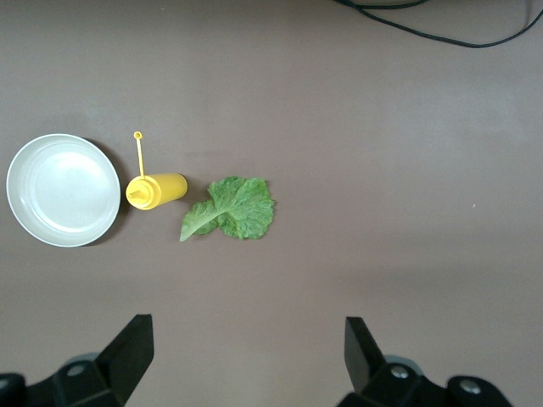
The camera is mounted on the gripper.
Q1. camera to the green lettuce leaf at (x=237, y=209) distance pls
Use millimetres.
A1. 570

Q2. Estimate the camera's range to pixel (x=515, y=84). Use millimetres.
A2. 558

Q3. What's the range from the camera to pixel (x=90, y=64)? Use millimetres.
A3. 564

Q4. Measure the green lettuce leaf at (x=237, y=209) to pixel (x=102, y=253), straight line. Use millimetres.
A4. 269

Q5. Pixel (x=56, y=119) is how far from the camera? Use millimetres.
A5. 576

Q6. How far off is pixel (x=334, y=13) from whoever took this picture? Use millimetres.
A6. 549

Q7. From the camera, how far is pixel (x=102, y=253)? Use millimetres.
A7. 604

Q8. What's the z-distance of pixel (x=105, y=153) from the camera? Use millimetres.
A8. 581

